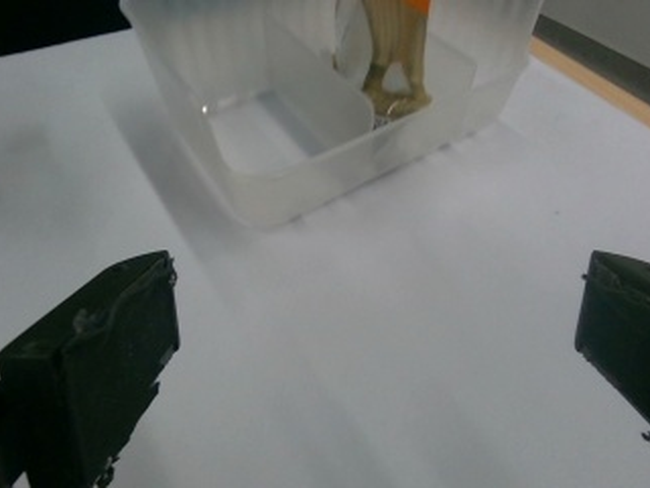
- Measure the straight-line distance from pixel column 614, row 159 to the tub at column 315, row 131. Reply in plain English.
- Around 21.4 centimetres, point to point.
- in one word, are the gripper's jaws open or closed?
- open
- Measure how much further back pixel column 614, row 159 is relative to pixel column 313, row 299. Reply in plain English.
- 6.8 centimetres behind.
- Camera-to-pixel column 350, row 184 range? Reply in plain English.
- It's about 27.1 centimetres away.
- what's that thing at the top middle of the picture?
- it's a translucent plastic container with dividers inside.
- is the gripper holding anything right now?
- no, nothing
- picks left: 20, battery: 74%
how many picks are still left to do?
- 20 picks
